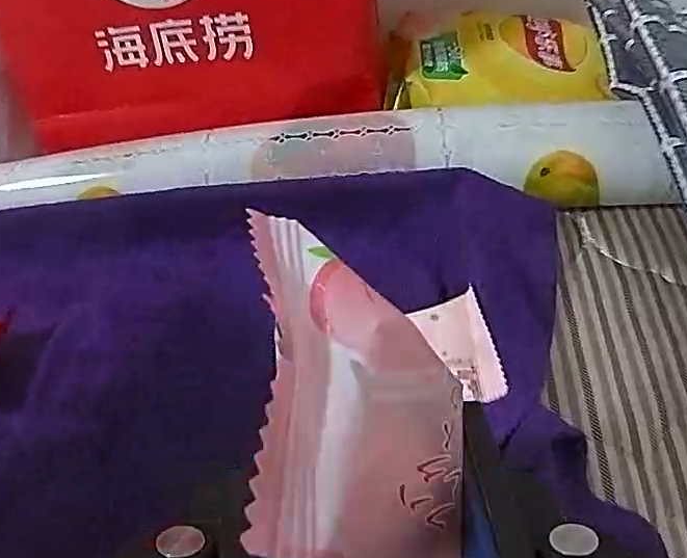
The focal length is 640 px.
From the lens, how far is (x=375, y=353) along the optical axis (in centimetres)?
9.5

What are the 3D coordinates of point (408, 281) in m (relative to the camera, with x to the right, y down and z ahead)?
(0.030, 0.001, 0.296)

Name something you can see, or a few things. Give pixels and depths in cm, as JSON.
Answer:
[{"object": "pale pink peach snack packet", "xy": [364, 420], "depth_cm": 9.2}, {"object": "purple cloth", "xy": [114, 347], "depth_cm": 29.3}, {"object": "yellow bag", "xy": [509, 54], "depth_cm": 36.9}]

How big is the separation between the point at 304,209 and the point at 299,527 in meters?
0.24

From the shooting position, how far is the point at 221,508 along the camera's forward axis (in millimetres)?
89

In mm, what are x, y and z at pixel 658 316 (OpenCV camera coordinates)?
(151, 19, 281)

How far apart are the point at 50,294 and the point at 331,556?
28.3 cm

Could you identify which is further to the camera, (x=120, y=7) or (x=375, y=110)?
(x=375, y=110)

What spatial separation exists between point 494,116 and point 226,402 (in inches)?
7.71

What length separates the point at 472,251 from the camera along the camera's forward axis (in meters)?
0.28

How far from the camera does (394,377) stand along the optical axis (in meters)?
0.10

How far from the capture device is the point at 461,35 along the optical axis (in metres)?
0.38

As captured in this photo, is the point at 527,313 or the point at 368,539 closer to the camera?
the point at 368,539

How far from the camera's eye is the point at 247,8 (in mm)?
313

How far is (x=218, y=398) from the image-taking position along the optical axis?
26.8 centimetres

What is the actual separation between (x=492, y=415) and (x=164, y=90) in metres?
0.26

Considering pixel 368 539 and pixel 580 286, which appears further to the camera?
pixel 580 286

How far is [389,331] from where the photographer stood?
0.10 meters
